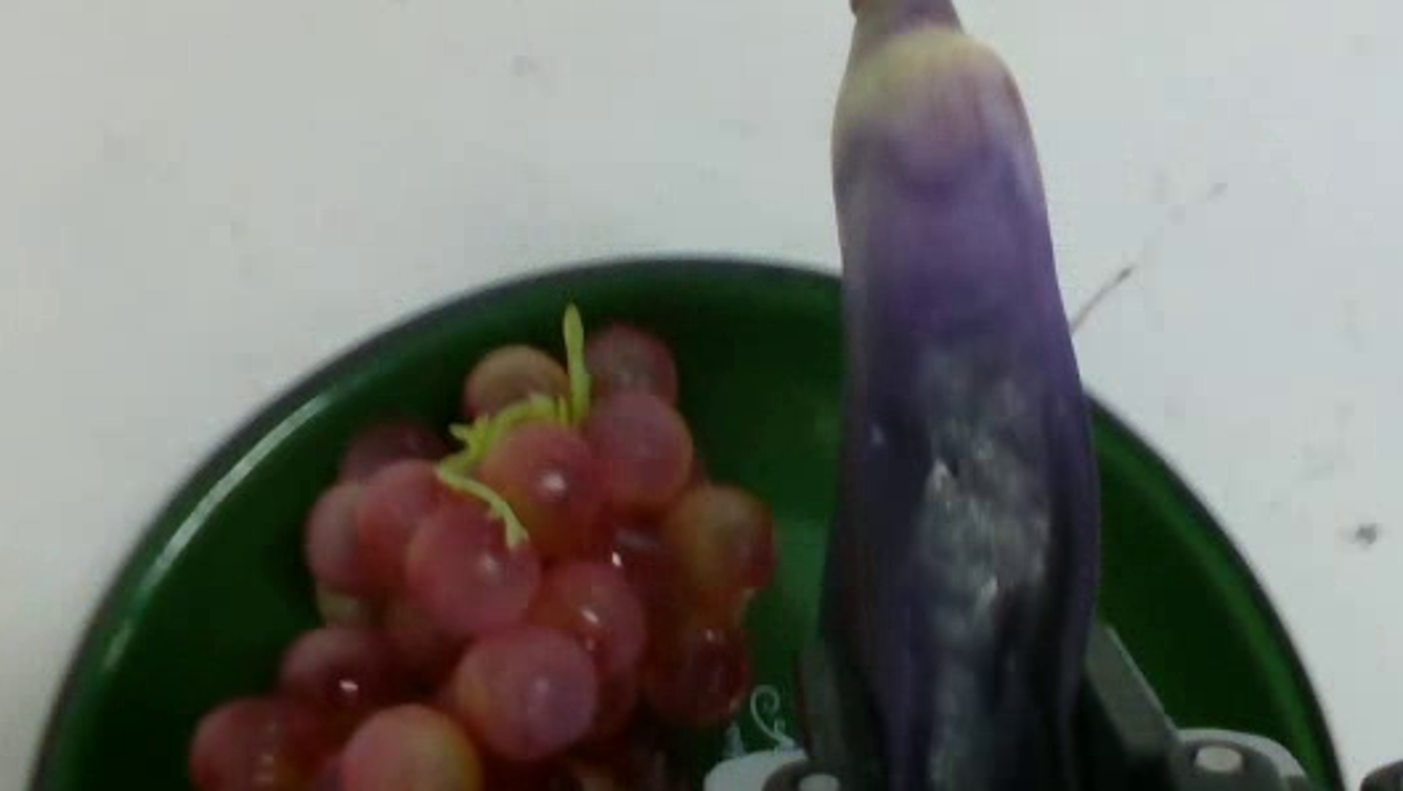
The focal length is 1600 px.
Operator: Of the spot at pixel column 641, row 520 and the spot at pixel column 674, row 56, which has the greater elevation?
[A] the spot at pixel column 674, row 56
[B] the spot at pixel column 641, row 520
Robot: [B]
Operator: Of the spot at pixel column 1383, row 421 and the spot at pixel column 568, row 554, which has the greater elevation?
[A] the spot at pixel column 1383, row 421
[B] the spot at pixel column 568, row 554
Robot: [B]
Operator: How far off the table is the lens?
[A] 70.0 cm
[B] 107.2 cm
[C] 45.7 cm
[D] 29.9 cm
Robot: [D]
